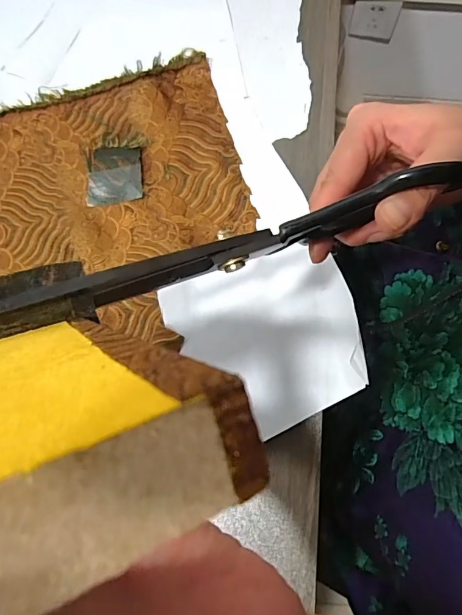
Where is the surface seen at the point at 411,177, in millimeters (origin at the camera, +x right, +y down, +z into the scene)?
(83, -60, 193)

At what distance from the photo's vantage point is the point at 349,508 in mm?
305

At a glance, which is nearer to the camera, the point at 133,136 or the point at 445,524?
the point at 445,524

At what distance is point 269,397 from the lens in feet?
1.004

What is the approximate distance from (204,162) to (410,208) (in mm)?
201

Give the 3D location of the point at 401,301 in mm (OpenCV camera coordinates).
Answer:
(140, -6, 347)

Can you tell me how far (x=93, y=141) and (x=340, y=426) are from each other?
318 millimetres

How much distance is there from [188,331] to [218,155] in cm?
14.6

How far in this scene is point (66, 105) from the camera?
371 mm

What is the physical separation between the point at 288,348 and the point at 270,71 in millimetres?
240

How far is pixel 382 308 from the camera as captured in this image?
362 mm

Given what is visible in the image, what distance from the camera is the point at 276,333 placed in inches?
12.57

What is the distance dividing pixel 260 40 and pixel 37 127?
0.679 ft

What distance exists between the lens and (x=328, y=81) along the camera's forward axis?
14.12 inches

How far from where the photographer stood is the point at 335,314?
314mm

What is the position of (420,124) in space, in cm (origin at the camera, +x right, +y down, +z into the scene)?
(10.2, -9.9, 22.3)

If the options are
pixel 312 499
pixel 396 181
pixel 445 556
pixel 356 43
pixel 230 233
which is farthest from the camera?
pixel 356 43

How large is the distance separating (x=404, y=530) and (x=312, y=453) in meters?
0.071

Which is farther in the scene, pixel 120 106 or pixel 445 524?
pixel 120 106

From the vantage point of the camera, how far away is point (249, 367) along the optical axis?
0.313 metres

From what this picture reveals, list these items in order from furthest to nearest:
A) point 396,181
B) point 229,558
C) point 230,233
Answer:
point 230,233 > point 396,181 > point 229,558

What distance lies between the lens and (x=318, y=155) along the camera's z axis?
348 millimetres

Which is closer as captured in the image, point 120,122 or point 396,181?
point 396,181
